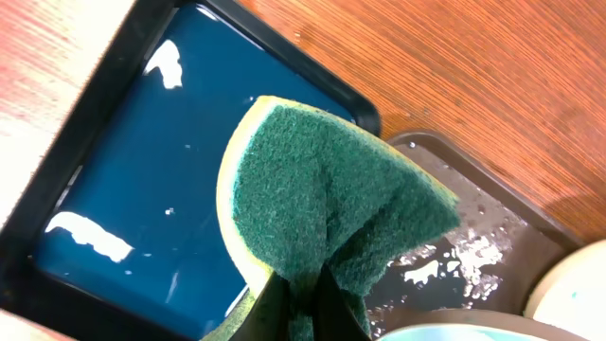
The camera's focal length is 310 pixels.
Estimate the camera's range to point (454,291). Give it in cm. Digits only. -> 30.9
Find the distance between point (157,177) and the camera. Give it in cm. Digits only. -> 24.9
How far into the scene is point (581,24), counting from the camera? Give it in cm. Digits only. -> 27.6
